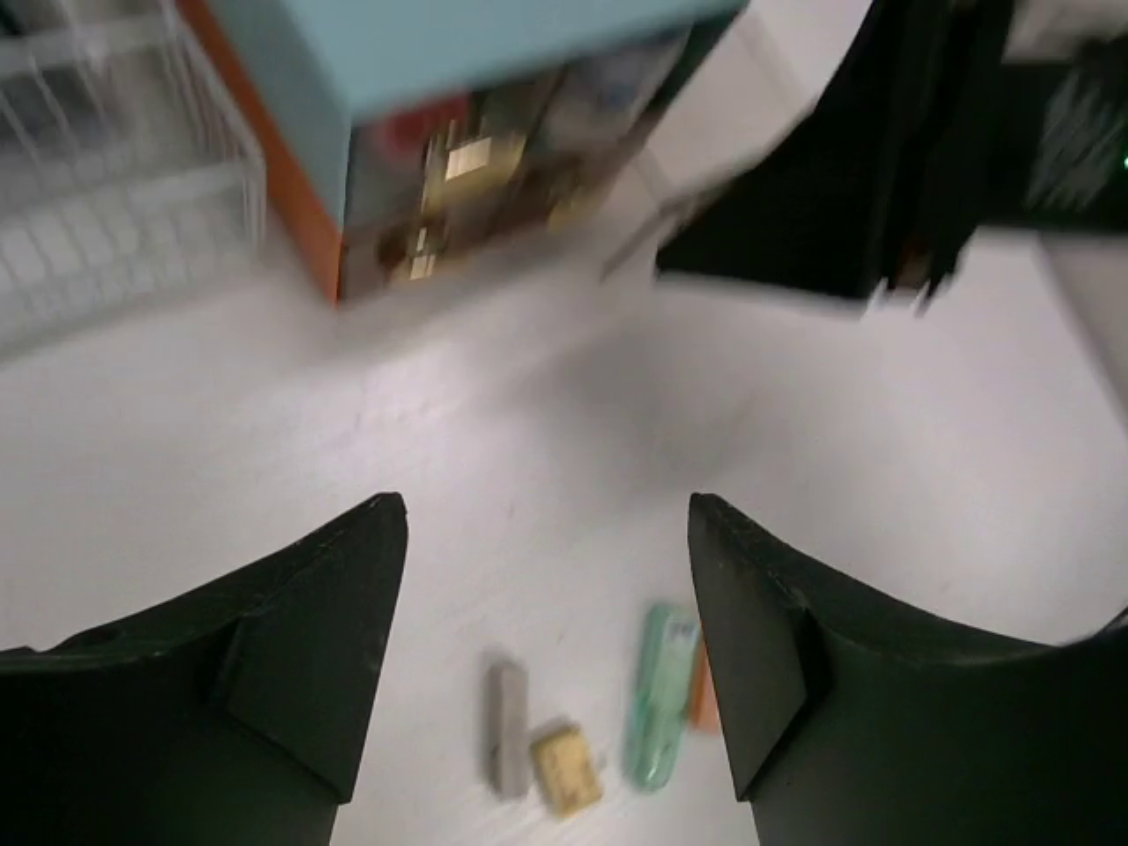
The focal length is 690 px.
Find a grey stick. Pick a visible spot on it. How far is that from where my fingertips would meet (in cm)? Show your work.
Where the fingertips would meet: at (541, 508), depth ≈ 14.9 cm
Grey stick: at (506, 721), depth ≈ 30.4 cm
Forward = object depth - fingertip depth = 30.4 - 14.9 = 15.5 cm
Right of the fingertips ≈ -2.2 cm
Down from the fingertips ≈ 11.1 cm
Total distance = sqrt(forward^2 + right^2 + down^2) = sqrt(15.5^2 + (-2.2)^2 + 11.1^2) = 19.2 cm
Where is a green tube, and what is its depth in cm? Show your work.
Position in the image: (660, 698)
Edges: (644, 792), (677, 605)
Size in the image = sqrt((677 - 644)^2 + (792 - 605)^2) = 190 px
Physical size ≈ 8.6 cm
Distance from the camera = focal length * physical size / size in the image = 690 * 8.6 / 190 = 31.2 cm
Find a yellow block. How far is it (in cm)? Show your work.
Position in the image: (566, 769)
Edges: (551, 728), (579, 811)
Size in the image = sqrt((579 - 551)^2 + (811 - 728)^2) = 88 px
Physical size ≈ 3.7 cm
Distance from the camera = focal length * physical size / size in the image = 690 * 3.7 / 88 = 29.0 cm
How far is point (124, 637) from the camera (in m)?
0.08
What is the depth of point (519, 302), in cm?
35.5
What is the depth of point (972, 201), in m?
0.20
